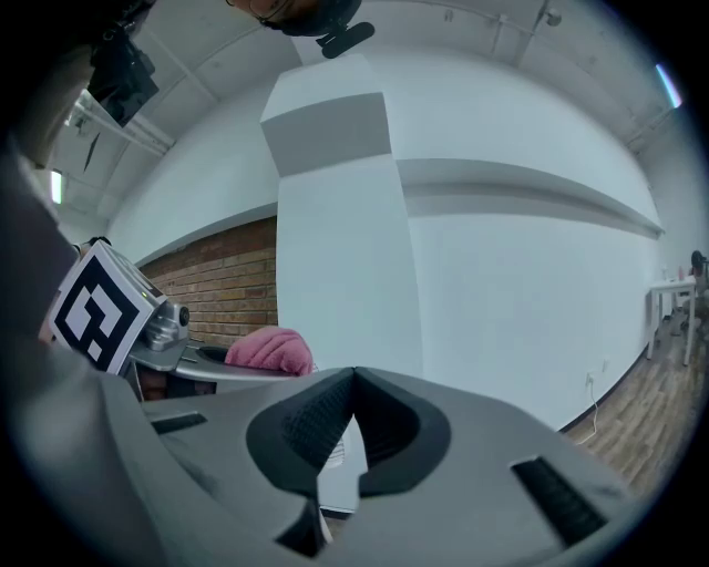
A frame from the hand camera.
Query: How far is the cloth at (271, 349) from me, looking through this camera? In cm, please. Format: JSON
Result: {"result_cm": 13.3}
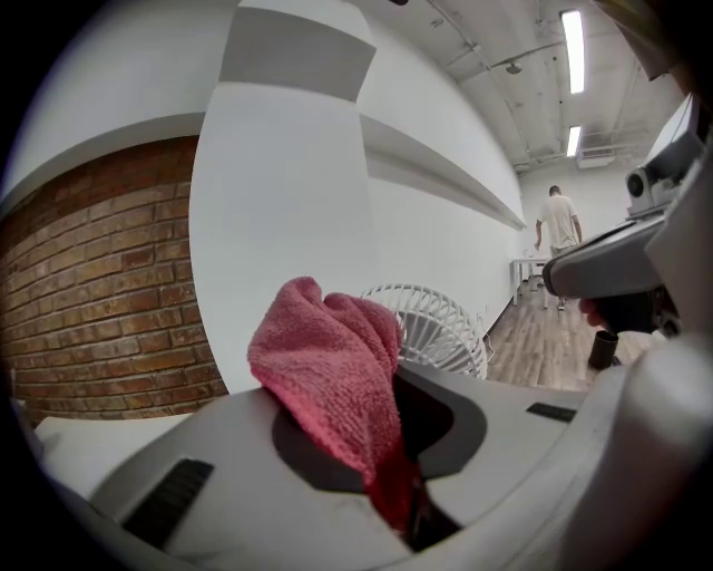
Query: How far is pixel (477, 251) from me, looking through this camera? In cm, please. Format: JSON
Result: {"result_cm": 125.5}
